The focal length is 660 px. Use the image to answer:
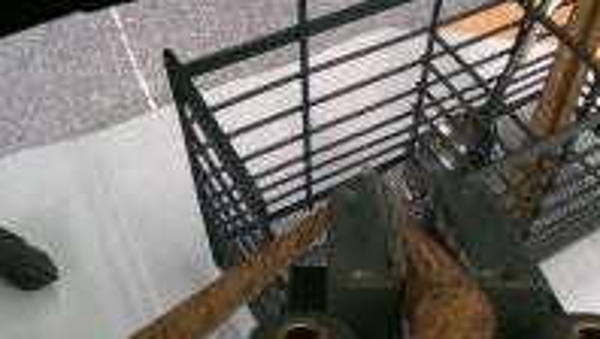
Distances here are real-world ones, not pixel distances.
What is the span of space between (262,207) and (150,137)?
20.0cm

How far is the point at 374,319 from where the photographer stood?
0.08 m

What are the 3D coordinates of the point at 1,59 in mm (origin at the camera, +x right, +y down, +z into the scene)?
(-576, -213, 1329)

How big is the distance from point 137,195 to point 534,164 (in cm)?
19.4

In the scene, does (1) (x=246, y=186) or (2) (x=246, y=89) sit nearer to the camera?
(1) (x=246, y=186)

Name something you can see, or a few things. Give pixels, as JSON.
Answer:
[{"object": "wooden-handled utensil", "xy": [440, 292]}]

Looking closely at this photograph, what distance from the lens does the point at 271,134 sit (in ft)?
1.20

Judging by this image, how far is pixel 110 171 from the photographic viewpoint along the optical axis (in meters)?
0.35

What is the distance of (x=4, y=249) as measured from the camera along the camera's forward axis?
0.932 feet

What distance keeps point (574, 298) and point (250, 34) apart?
3.793 feet

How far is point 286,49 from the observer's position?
1.36 m

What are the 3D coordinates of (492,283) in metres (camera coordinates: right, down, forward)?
(0.022, 0.013, 0.074)

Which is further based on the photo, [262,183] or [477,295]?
[262,183]

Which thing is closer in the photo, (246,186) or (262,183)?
(246,186)

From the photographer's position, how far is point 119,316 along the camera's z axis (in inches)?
11.74

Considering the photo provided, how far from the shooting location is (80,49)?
1.35m

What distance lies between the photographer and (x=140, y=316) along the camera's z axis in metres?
0.30

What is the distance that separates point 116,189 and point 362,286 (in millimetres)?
283
